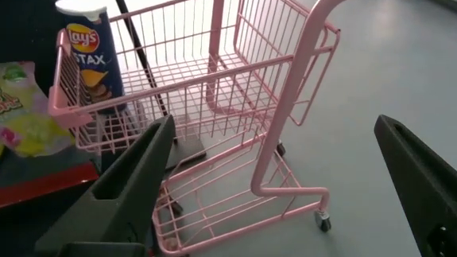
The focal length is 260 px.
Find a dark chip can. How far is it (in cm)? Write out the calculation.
Pixel: (87, 28)
Edges: (73, 53), (113, 40)
Size in the image = sqrt((113 - 73)^2 + (53 - 40)^2) = 42 px
True size ≈ 6.9 cm
Distance = focal length * true size / size in the image = 260 * 6.9 / 42 = 42.7 cm
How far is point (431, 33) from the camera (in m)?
2.14
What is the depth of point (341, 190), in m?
1.19
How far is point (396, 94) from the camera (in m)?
1.64
